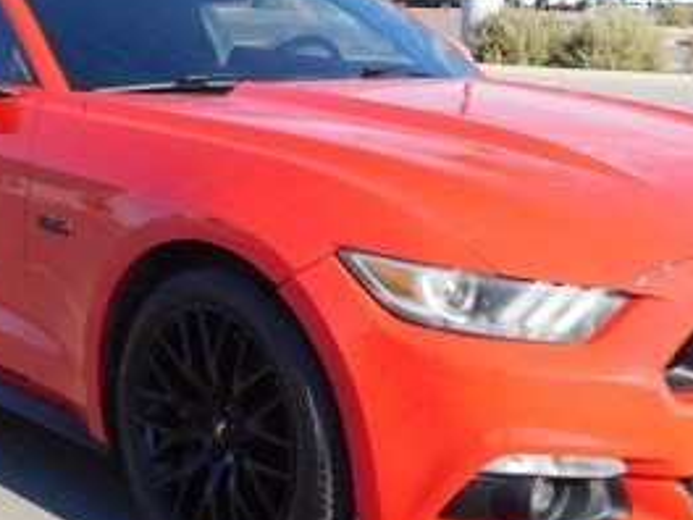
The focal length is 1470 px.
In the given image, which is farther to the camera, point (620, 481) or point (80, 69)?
point (80, 69)

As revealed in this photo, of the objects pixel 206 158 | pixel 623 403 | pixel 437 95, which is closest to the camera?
pixel 623 403

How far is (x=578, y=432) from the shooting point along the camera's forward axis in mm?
2856

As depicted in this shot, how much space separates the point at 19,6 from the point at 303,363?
164cm

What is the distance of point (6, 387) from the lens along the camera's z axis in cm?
401

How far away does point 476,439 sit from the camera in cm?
287

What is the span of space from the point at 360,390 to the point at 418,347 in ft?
0.52

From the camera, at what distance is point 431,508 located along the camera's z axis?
9.63 feet

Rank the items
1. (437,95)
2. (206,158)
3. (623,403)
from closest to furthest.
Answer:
(623,403) → (206,158) → (437,95)

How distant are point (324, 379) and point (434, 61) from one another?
6.42 feet

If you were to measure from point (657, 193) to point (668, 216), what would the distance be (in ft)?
0.37

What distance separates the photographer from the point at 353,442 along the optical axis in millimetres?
2998

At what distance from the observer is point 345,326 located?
2.97 metres

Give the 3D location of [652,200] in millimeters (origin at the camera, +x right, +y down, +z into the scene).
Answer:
(645, -125, 3123)

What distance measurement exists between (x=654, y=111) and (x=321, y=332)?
5.56 ft

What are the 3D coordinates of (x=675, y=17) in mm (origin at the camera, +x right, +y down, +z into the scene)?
(8478, -6263, 37991)

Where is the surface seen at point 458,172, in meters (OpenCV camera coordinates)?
(0.24, -0.19, 3.16)

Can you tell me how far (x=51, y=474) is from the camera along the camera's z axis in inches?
165

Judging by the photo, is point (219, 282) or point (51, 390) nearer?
point (219, 282)

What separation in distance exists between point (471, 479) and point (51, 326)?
1.35 metres

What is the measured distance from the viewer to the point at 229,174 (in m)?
3.28

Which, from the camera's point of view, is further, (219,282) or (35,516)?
(35,516)

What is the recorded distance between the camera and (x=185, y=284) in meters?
3.31
